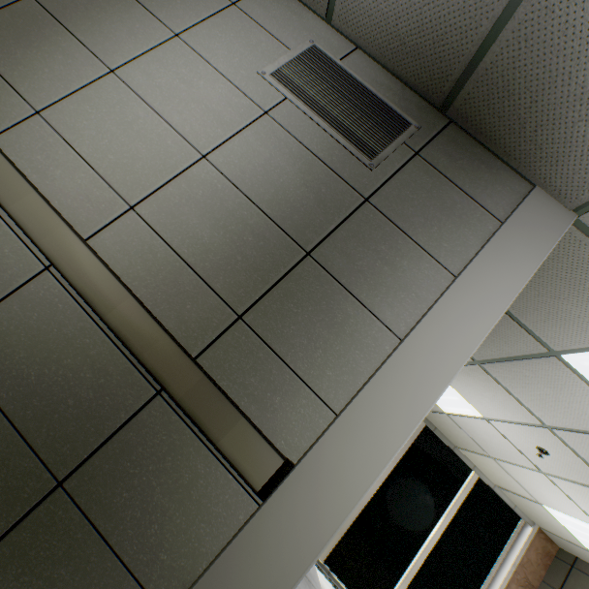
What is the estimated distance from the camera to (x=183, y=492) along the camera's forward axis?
1.26 m

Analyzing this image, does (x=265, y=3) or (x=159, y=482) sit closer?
(x=159, y=482)

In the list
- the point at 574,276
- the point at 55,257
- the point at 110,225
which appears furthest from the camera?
the point at 574,276

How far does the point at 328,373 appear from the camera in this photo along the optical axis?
147 centimetres

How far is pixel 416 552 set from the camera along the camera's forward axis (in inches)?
229

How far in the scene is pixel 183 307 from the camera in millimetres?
1481

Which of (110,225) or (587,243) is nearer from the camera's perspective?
(110,225)

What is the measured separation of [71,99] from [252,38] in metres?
1.19

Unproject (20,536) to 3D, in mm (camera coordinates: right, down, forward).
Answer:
(-1045, 923, 1161)

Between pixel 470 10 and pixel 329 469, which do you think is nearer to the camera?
pixel 329 469

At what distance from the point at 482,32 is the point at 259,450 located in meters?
2.29

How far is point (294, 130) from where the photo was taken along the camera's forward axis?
1.86 metres

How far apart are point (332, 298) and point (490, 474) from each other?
6.51 m

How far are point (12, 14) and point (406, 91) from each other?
8.24 feet

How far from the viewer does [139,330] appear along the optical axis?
1381mm

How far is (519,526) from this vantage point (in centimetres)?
614

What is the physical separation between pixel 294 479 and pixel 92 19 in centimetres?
289

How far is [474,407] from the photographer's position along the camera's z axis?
4.54 meters

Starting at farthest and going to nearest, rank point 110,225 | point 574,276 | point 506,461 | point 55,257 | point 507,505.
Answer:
point 507,505, point 506,461, point 574,276, point 110,225, point 55,257

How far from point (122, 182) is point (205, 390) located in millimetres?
1182

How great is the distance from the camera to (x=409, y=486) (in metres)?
6.13

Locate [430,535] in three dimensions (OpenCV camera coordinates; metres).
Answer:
(2.57, 4.56, 5.91)

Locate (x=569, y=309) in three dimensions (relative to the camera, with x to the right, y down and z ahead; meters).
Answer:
(2.02, 0.11, 2.33)
